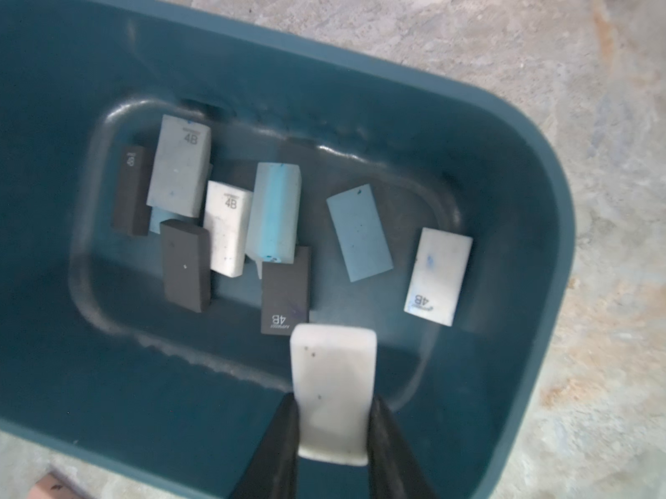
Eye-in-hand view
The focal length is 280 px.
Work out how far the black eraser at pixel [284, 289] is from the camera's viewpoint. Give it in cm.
About 14.5 cm.
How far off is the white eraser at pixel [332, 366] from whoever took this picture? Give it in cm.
The depth is 8.2 cm.
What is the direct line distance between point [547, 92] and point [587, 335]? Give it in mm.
Around 127 mm, point to point.
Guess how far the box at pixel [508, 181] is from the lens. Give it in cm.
It's roughly 10.8 cm from the lens.
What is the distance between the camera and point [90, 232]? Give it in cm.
Point [90, 232] sits about 17.0 cm away.
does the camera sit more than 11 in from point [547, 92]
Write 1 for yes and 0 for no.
0
